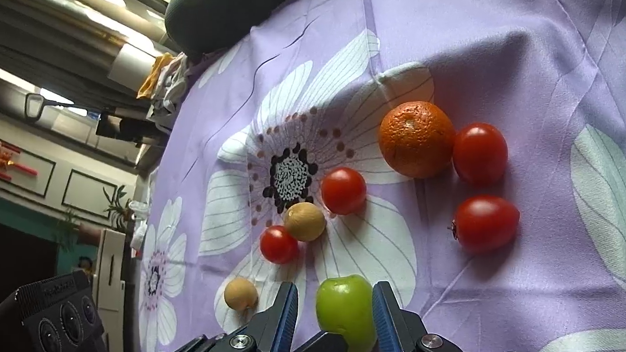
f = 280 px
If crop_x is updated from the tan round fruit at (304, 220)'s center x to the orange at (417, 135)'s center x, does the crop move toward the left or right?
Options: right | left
right
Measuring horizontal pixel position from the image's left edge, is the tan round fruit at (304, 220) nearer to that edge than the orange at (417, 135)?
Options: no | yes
yes
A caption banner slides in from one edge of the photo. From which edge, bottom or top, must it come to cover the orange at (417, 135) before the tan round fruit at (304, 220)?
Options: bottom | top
top
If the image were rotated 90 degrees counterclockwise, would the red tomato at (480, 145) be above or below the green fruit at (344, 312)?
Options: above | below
above
